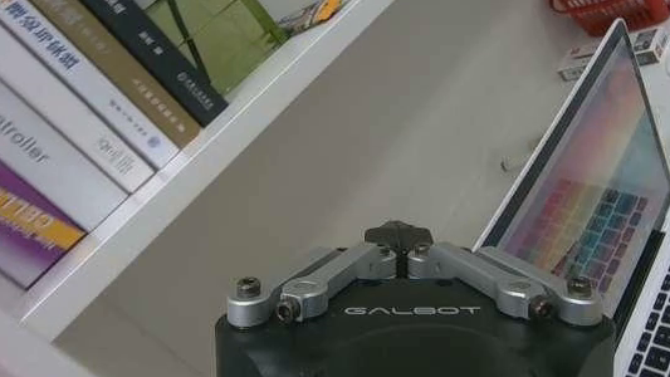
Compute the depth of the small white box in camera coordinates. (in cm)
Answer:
66.8cm.
